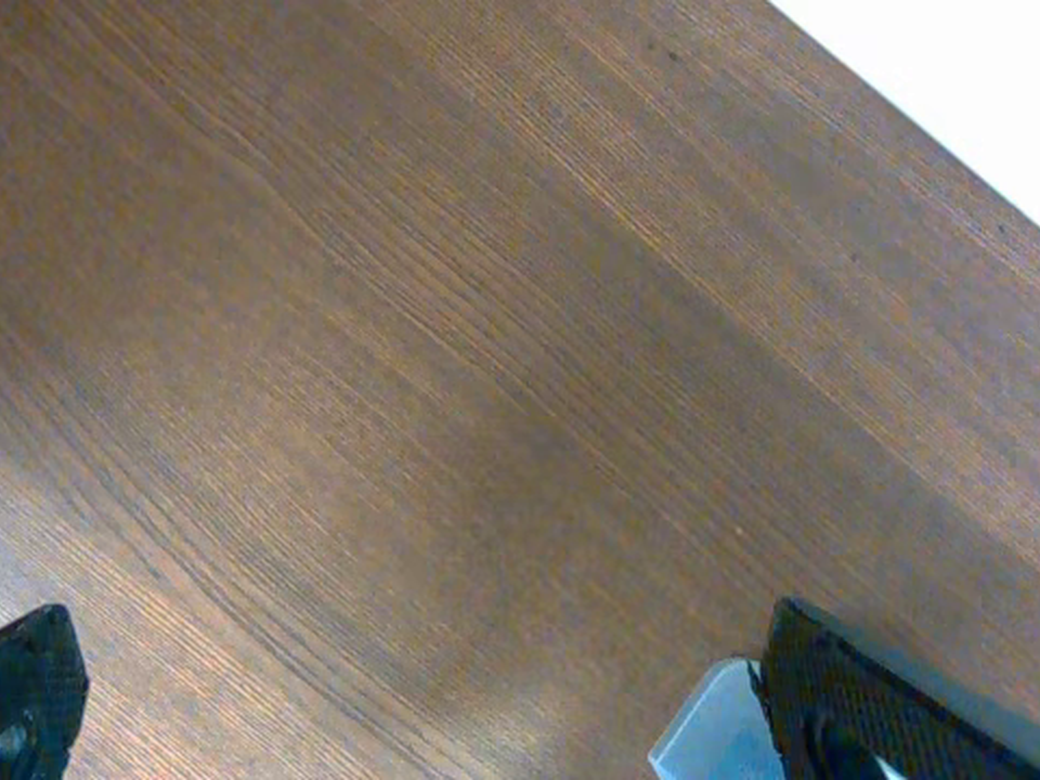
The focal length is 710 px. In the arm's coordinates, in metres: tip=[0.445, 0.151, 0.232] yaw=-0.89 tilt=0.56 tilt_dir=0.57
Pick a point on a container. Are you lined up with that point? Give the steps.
Container: pixel (711, 726)
Going straight down, the gripper lands at: (390, 511)
Offset right in the image ≈ 0.154 m
Offset up in the image ≈ -0.100 m
Image right, in the arm's axes = (cos(yaw), sin(yaw)) = (cos(-0.89), sin(-0.89)) = (0.629, -0.777)
Image up, in the arm's axes = (-sin(yaw), cos(yaw)) = (0.777, 0.629)
Move = offset right × image right + offset up × image up = 0.154 × (0.629, -0.777) + (-0.100) × (0.777, 0.629) = (0.019, -0.183) m
Goal = tip + move = (0.445, 0.151) + (0.019, -0.183) = (0.464, -0.032) m
Length of the move = √(0.019² + (-0.183)²) = 0.184 m
Lined up (within 0.02 m)? 0.184 ≥ 0.02, so no
